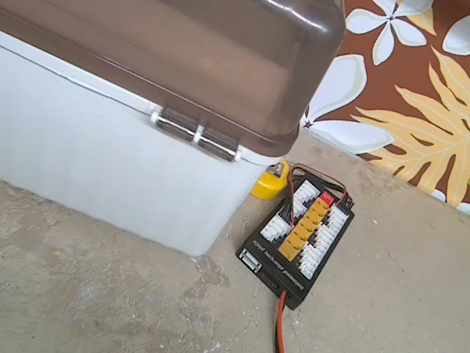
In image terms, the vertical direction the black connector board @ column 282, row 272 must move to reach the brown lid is up.
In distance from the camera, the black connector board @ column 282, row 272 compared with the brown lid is farther.
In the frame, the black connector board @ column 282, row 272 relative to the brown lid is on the right.
